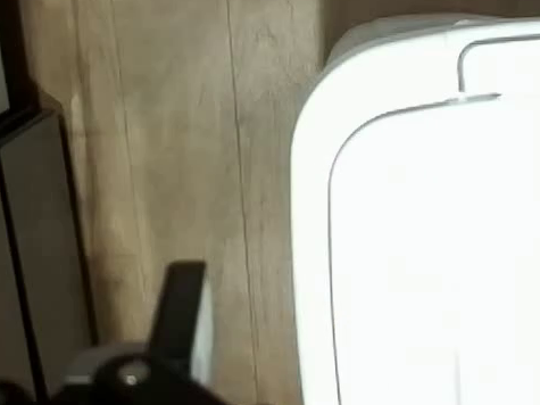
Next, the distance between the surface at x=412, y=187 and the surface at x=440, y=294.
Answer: Just about 0.078 m.
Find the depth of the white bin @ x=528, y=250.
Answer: 0.551 m, roughly.
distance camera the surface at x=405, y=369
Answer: 0.584 m or so.
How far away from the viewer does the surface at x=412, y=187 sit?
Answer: About 0.545 m.
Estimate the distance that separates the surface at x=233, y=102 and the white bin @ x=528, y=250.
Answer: My estimate is 0.638 m.
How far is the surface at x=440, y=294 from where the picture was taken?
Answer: The surface at x=440, y=294 sits about 0.565 m away.
